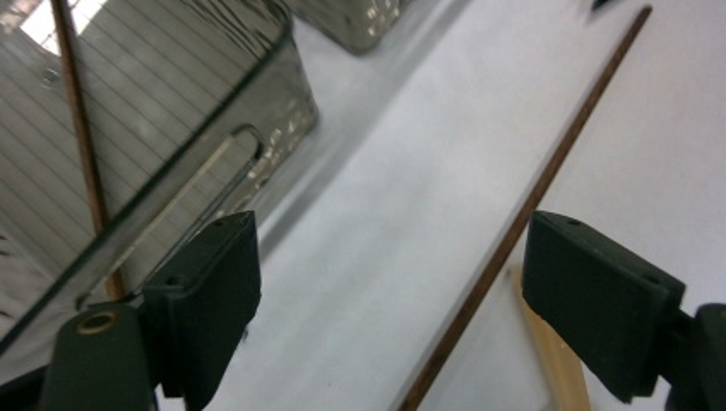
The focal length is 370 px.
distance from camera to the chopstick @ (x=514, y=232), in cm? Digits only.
18

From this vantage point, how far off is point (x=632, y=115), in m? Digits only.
0.18

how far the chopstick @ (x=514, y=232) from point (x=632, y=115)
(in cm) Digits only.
8

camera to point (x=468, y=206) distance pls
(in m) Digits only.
0.18

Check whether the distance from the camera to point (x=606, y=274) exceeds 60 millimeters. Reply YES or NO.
YES

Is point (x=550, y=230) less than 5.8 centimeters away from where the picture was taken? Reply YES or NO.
NO

